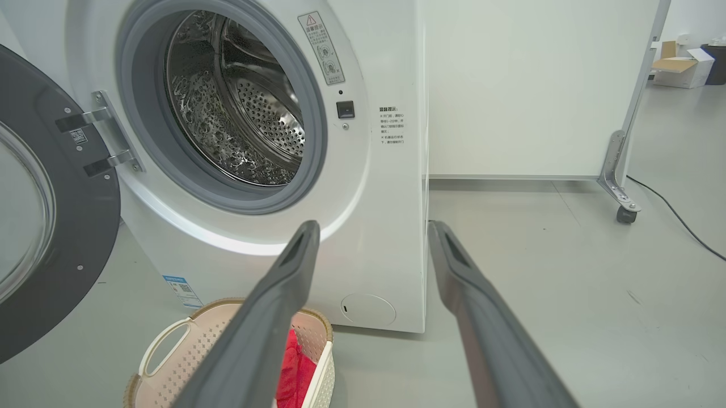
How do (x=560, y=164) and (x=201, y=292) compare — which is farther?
(x=560, y=164)

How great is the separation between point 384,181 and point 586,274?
0.604m

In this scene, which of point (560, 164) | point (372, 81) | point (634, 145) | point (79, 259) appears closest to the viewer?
point (372, 81)

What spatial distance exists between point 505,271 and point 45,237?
33.20 inches

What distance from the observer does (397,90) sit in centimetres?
29.7

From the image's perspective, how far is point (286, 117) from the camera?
2.358 ft

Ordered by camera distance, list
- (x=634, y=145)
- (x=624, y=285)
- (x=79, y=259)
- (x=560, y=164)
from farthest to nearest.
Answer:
1. (x=634, y=145)
2. (x=560, y=164)
3. (x=624, y=285)
4. (x=79, y=259)

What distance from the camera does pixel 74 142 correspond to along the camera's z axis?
37.3cm

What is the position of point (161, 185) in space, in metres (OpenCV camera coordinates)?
(-0.338, -0.028, 0.475)

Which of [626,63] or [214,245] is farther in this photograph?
[626,63]

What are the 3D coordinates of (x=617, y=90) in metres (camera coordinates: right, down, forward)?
(0.687, -0.292, 0.708)

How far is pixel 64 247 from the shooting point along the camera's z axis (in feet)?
1.217

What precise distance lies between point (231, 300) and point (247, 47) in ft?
1.821

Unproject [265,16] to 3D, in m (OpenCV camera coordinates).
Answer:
(-0.101, -0.200, 0.297)

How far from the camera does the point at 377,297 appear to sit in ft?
1.593

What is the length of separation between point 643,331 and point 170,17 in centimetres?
92.6

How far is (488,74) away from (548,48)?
0.496 ft

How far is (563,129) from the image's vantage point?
801 millimetres

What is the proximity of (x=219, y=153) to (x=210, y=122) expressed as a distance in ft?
0.250

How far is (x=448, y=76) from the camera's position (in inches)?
31.38

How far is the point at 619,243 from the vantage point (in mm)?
700

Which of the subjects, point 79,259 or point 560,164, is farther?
point 560,164

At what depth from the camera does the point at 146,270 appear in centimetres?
83.7
